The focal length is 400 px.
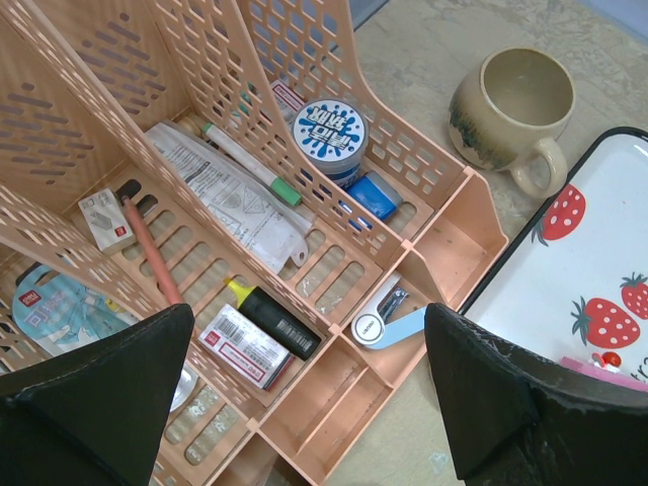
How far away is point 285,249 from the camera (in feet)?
1.128

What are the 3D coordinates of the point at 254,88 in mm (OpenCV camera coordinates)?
(-52, -109, 271)

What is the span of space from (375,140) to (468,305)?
0.171 meters

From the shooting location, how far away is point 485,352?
0.311 feet

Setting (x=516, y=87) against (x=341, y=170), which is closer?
(x=341, y=170)

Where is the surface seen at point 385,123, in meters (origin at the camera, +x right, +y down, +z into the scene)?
(0.048, -0.106, 0.338)

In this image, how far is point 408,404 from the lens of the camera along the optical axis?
1.109ft

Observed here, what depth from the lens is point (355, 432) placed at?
0.300 meters

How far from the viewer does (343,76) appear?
1.075ft

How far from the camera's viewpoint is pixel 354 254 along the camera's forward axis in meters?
0.369

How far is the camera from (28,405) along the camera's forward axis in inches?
2.62

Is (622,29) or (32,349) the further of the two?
(622,29)

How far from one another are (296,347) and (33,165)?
24.8 centimetres

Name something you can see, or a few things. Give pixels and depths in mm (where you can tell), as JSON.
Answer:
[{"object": "olive-brown mug", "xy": [518, 105], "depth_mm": 375}, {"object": "peach desk organiser", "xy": [334, 344]}]

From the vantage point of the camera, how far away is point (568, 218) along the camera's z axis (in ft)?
1.283

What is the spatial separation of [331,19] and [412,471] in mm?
361

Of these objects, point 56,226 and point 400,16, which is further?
point 400,16

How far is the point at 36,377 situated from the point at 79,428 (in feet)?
0.045
